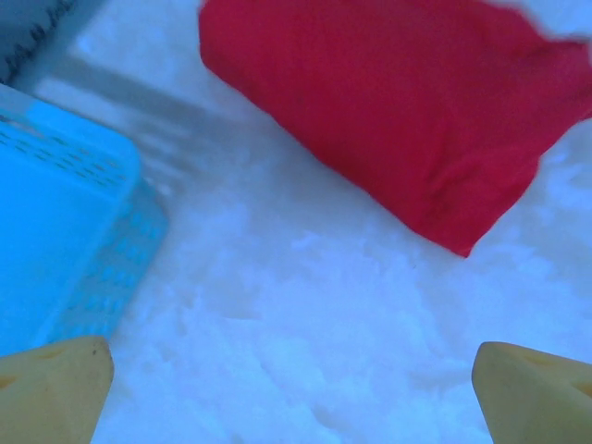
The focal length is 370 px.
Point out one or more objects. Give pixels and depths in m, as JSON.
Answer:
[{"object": "inside-out t-shirt", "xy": [388, 111], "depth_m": 0.222}]

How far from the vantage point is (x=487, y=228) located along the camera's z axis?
0.739 ft

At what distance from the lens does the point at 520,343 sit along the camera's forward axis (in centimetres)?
22.3

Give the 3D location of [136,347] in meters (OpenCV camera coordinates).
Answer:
(-0.092, 0.073, 0.217)

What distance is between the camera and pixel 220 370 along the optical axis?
0.21 meters

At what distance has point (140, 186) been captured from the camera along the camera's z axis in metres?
0.17

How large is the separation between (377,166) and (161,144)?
150 mm

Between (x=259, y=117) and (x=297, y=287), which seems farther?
(x=259, y=117)

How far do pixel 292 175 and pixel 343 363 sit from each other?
0.412ft

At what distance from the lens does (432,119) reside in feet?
0.72

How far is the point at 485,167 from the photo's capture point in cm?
22.1

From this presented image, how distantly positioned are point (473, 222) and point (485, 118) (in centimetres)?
6.4

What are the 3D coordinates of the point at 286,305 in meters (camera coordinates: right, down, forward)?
(-0.002, 0.050, 0.226)

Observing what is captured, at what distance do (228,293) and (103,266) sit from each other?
0.08m

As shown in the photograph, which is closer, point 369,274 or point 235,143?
point 369,274

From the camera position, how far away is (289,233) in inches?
9.44

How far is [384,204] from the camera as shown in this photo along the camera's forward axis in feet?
0.79

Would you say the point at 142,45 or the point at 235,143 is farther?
the point at 142,45
